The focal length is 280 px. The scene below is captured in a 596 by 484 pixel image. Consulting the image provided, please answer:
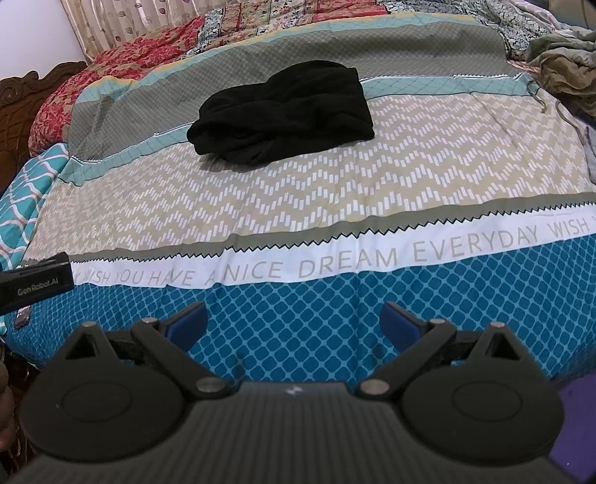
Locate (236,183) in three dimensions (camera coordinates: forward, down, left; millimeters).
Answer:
(338, -75, 77)

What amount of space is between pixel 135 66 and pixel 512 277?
1123 millimetres

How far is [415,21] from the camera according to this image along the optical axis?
41.1 cm

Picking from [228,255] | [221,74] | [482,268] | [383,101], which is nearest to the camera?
[482,268]

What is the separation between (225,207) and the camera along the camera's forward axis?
314mm

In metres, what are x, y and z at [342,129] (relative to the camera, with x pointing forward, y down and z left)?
(0.326, -0.142, -0.056)

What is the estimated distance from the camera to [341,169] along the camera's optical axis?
30.0cm

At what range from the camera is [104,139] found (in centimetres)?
57.2

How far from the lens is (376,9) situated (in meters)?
0.486

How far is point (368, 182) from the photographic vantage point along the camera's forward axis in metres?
0.279

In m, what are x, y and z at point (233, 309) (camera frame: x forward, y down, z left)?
(0.240, 0.058, 0.057)

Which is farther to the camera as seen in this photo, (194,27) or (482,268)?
(194,27)

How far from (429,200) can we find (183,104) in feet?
1.829

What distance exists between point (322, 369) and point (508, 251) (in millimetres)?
188

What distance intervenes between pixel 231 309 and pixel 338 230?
0.121m

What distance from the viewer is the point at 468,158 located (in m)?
0.259

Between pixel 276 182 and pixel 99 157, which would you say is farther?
pixel 99 157

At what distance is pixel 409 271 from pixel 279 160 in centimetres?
21.5

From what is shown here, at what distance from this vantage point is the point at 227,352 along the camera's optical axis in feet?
0.709

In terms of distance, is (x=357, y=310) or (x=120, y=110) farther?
(x=120, y=110)

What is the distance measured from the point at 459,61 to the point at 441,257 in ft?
1.508

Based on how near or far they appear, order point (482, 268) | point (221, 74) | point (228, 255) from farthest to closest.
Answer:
point (221, 74) > point (228, 255) > point (482, 268)

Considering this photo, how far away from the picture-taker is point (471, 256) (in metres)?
0.208
